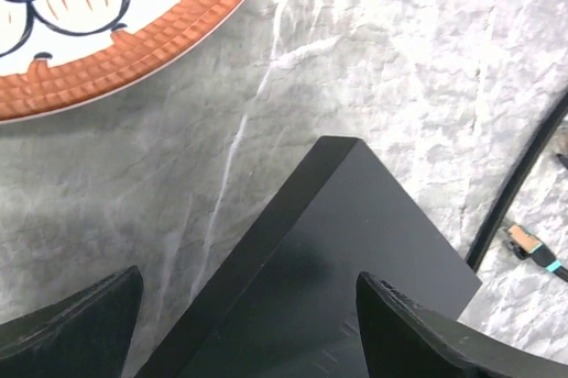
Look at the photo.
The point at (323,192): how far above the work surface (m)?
About 0.025 metres

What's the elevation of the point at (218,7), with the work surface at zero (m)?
About 0.038 metres

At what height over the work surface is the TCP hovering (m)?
About 0.020 metres

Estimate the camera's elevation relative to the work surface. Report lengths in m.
About 0.151 metres

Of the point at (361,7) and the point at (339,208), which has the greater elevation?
The point at (339,208)

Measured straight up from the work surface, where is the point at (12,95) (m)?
About 0.036 metres

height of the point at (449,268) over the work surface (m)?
About 0.025 metres

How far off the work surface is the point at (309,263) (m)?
About 0.025 metres

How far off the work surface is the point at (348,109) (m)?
About 0.000 metres

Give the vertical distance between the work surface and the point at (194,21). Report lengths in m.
About 0.037 metres

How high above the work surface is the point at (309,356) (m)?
About 0.025 metres

